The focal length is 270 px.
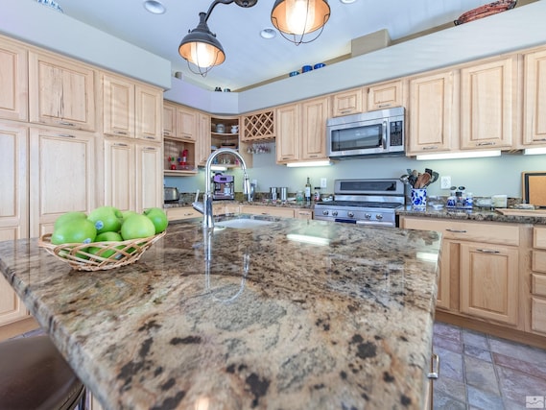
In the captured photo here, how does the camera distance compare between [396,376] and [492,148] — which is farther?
[492,148]

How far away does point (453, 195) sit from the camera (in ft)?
8.62

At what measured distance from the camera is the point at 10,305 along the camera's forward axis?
1.98 m

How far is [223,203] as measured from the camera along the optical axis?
364 centimetres

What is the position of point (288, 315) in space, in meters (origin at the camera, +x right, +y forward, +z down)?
(0.02, 0.44, 0.18)

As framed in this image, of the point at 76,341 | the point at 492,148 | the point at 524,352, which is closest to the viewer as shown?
the point at 76,341

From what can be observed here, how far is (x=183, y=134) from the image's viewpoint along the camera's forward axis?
3.52 metres

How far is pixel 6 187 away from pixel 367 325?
2631 millimetres

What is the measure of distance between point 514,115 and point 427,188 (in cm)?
88

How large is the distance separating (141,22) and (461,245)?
138 inches

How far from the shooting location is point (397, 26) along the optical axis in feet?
9.06

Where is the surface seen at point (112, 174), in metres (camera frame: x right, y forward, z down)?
(-1.52, 2.54, -0.29)

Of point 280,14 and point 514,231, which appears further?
point 514,231

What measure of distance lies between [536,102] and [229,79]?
3.45 meters

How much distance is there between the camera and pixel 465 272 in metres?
2.08

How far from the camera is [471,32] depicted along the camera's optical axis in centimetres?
227

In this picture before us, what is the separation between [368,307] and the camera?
470 millimetres

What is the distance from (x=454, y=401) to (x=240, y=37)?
11.3 ft

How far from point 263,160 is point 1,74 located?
2860mm

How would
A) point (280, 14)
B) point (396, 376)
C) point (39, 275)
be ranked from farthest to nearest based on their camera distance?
point (280, 14)
point (39, 275)
point (396, 376)

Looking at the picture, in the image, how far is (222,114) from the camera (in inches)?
154

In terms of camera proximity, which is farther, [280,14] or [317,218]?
[317,218]

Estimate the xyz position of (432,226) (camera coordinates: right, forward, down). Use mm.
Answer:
(1283, 2200, 171)
